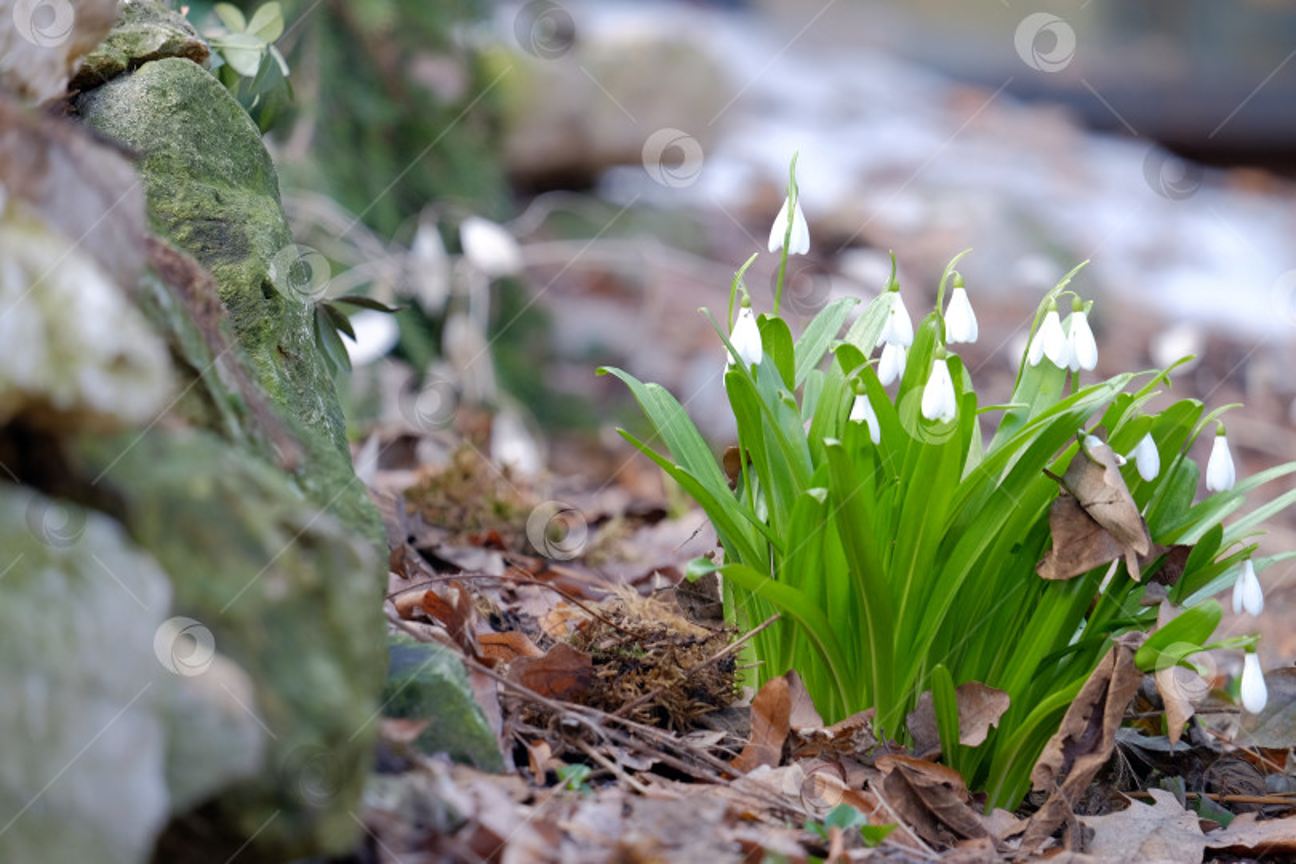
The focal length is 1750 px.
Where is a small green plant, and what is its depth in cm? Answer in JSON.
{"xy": [848, 824], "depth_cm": 55.7}
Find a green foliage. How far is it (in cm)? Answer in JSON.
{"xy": [938, 532], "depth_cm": 61.2}
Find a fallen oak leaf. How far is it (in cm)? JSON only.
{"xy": [1084, 740], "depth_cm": 60.8}
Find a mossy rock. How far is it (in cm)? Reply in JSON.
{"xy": [236, 250], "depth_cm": 63.3}
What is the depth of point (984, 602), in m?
0.63
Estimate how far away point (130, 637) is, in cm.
45.1
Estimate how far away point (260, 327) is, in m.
0.62
